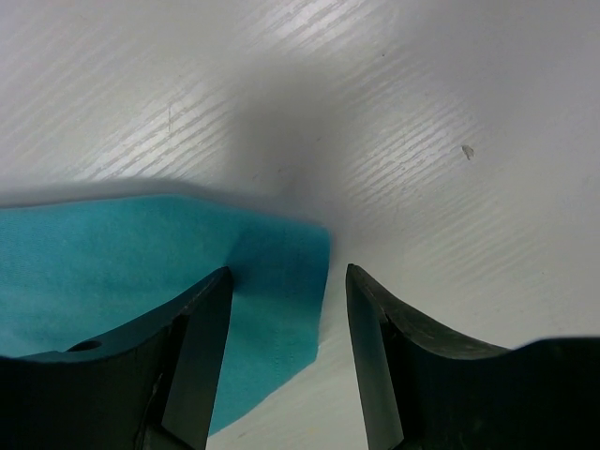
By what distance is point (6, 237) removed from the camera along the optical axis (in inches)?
5.56

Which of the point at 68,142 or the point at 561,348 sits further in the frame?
the point at 68,142

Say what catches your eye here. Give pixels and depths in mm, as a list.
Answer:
- turquoise cloth (272,272): 160 mm

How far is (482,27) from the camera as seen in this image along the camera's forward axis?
0.132 meters

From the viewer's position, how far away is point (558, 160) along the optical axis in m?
0.151

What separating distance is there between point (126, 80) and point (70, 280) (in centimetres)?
8.3

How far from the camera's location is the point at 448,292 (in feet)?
0.567

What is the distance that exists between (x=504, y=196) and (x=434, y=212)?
3.0cm

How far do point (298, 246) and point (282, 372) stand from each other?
0.068 meters

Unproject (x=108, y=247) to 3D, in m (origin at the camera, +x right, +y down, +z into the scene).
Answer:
(-0.077, 0.008, 0.146)

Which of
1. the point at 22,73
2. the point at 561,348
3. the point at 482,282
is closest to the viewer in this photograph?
the point at 561,348

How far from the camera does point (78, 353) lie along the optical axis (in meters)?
0.067

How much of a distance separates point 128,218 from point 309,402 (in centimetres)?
13.1

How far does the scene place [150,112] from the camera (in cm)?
13.9

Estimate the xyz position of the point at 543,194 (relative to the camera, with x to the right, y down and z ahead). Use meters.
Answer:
(0.103, -0.014, 0.156)

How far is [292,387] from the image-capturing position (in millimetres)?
191

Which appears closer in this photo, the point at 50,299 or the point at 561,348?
the point at 561,348

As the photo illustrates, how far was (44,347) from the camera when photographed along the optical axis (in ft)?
0.532
